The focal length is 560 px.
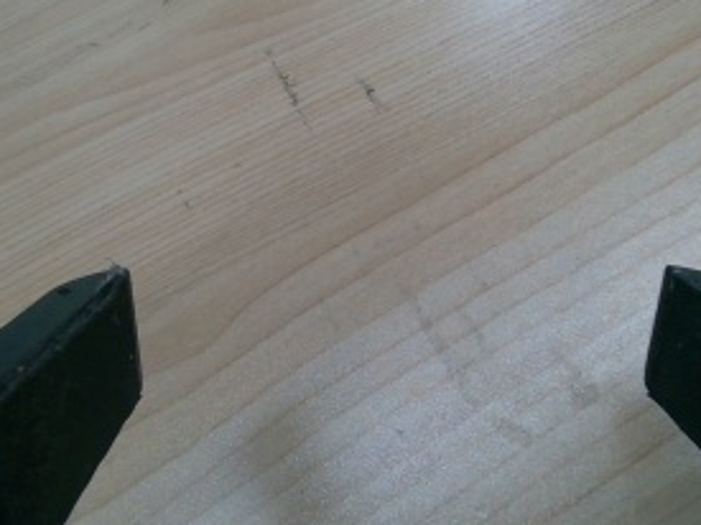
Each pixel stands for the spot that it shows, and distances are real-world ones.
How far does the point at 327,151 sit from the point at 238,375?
0.069 metres

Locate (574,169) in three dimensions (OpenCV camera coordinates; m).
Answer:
(0.057, -0.024, 0.143)

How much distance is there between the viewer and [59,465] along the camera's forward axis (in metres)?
0.071

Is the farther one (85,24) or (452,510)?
(85,24)

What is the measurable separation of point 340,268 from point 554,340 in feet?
0.177

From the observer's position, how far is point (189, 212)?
162 millimetres

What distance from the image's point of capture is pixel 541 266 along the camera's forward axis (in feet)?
0.437

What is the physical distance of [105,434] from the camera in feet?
0.272

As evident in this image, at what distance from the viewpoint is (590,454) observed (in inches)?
4.45

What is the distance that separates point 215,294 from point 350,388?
0.046 m

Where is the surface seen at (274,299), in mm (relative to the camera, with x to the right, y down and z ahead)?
(-20, 10, 144)

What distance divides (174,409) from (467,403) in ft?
0.232

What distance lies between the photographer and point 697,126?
14.1cm

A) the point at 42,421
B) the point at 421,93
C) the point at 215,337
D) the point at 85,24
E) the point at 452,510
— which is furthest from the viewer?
the point at 85,24

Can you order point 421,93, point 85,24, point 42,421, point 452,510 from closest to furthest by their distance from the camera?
1. point 42,421
2. point 452,510
3. point 421,93
4. point 85,24

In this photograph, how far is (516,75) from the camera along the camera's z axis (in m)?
0.160

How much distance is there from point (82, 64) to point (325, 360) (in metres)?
0.153

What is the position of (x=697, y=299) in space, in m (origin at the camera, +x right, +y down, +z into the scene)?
(0.046, 0.005, 0.075)

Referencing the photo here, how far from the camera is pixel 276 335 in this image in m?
0.139

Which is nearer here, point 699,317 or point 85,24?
point 699,317

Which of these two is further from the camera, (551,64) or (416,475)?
(551,64)

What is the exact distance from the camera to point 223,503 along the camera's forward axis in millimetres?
123

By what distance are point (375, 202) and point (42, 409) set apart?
3.98 inches
